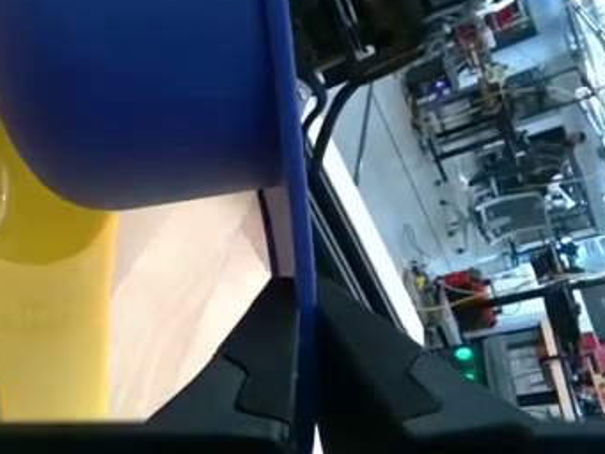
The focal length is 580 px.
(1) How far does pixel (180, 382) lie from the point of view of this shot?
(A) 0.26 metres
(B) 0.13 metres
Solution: (A) 0.26 metres
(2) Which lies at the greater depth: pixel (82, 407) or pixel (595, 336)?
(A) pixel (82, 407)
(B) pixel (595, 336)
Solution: (B) pixel (595, 336)
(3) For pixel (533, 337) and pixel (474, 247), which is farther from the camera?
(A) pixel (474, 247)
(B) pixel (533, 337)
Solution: (A) pixel (474, 247)
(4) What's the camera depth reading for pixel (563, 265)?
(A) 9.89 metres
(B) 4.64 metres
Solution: (B) 4.64 metres
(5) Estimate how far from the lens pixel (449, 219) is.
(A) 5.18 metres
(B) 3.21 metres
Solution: (A) 5.18 metres
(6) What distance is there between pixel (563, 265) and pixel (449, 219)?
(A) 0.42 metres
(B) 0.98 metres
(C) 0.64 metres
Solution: (B) 0.98 metres
